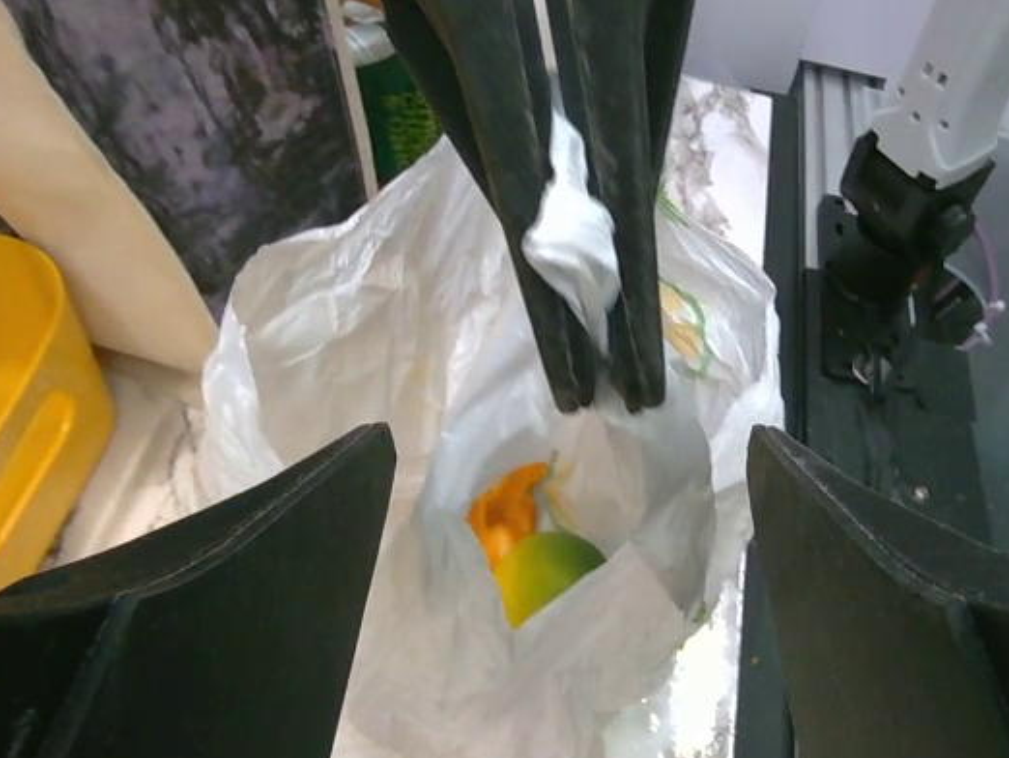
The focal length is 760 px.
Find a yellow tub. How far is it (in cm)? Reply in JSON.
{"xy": [43, 397], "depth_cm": 34.7}
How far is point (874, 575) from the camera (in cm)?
8.3
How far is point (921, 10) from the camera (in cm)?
73.1
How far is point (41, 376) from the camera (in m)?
0.340
